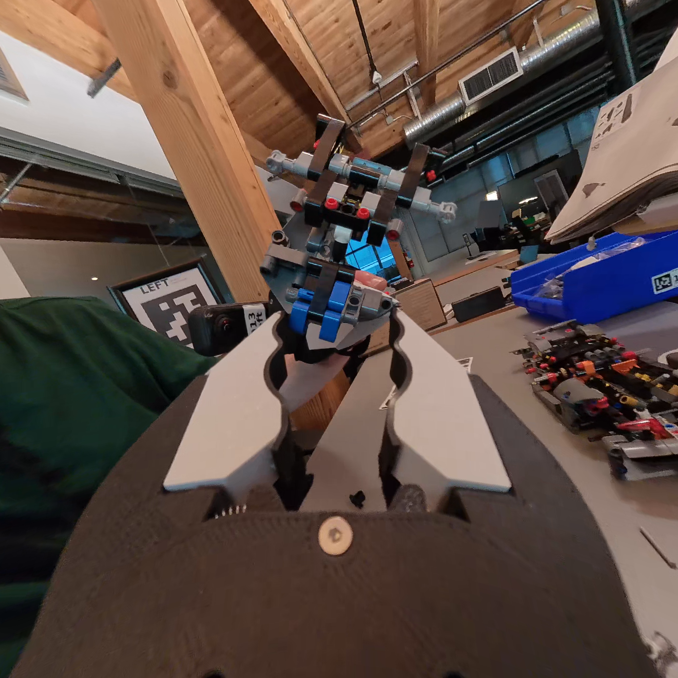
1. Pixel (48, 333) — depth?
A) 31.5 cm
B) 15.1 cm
A
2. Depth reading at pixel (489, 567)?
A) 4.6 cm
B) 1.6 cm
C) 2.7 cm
A
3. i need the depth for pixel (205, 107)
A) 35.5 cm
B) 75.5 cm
B
